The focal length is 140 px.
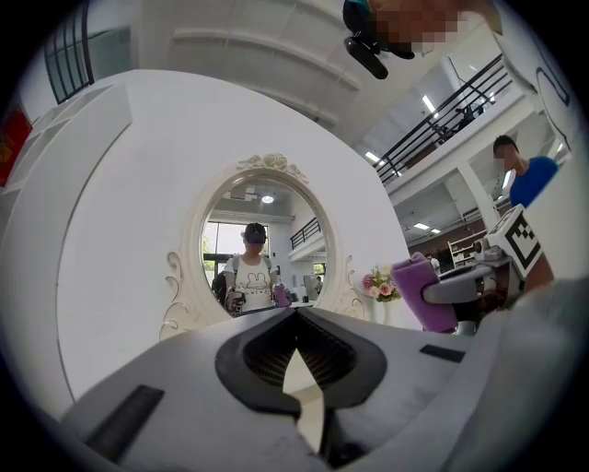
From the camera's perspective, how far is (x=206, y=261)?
0.34 meters

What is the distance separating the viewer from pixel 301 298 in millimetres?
444

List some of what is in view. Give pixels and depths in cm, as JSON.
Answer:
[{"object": "cloth", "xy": [414, 280], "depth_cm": 15.7}]

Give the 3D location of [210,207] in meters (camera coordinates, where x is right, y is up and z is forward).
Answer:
(-0.266, 0.089, 0.391)

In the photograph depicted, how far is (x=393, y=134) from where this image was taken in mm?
3487

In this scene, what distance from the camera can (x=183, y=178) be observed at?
1.316 ft

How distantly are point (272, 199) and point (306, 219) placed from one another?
0.547 feet

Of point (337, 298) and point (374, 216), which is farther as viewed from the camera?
point (374, 216)

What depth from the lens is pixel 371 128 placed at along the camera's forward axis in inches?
126.55

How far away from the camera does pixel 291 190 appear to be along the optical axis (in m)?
0.61

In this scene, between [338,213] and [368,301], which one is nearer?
[368,301]

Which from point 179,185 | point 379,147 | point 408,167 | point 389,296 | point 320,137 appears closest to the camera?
point 179,185

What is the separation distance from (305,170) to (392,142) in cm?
557.6

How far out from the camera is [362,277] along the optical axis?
536 millimetres

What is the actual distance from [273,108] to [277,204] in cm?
93.2

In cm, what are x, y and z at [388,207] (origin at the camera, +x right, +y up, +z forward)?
(75.5, 23.0, 98.3)

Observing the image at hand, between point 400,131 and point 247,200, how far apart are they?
585.7cm

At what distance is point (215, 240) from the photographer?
389mm
